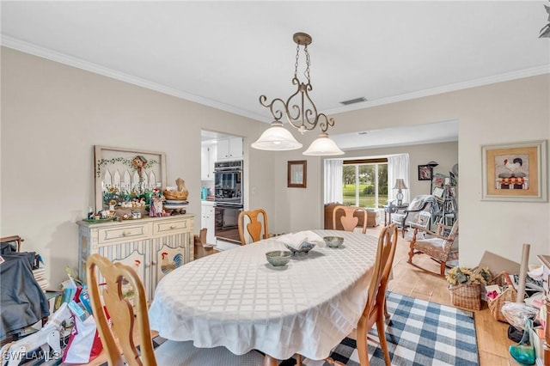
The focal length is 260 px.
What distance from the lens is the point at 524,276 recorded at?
2268 mm

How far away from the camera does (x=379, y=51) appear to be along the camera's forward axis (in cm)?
223

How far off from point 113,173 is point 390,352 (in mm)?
2974

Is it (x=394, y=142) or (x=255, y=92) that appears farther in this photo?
(x=394, y=142)

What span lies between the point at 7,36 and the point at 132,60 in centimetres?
86

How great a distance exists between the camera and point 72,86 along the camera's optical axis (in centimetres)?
239

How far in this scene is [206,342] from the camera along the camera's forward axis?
1.04 meters

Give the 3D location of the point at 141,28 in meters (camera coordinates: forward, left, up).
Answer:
(1.90, 0.99, 1.15)

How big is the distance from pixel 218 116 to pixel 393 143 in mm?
5137

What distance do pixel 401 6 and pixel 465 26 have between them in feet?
1.95

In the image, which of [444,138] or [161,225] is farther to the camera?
[444,138]

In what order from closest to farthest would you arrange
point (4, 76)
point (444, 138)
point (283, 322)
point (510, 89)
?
1. point (283, 322)
2. point (4, 76)
3. point (510, 89)
4. point (444, 138)

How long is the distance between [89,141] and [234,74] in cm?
158

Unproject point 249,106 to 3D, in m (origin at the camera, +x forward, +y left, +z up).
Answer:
(3.78, 0.37, 1.14)

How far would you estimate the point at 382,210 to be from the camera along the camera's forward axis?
814cm

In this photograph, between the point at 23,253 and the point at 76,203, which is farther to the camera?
the point at 76,203

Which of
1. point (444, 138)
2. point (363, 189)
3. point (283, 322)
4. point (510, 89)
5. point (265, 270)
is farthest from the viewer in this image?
point (363, 189)

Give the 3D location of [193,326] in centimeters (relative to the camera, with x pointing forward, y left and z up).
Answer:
(107, 34, -60)

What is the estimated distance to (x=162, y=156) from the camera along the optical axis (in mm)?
3035

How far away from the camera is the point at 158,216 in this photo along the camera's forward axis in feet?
9.10

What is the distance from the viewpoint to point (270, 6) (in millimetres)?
1651

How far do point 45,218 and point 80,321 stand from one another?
0.99 metres

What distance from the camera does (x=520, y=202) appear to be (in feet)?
8.66
